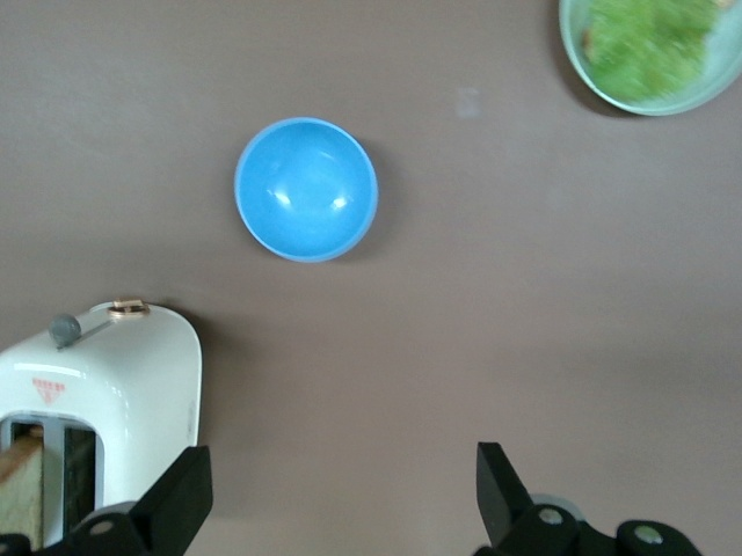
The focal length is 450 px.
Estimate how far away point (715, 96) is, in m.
0.47
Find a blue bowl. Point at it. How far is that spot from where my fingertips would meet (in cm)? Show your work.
Where the fingertips would meet: pixel (346, 452), depth ≈ 16.4 cm
Blue bowl: pixel (305, 176), depth ≈ 47.3 cm
Ahead = object depth - fingertip depth = 47.3 - 16.4 = 30.9 cm
Right of the fingertips ≈ -6.2 cm
Down from the fingertips ≈ -17.4 cm
Distance = √(ahead² + right² + down²) = √(30.9² + (-6.2)² + (-17.4)²) = 36.0 cm
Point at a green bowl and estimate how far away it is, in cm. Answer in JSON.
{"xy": [722, 68], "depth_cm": 45.5}
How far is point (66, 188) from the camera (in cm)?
48.0
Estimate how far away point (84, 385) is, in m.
0.35
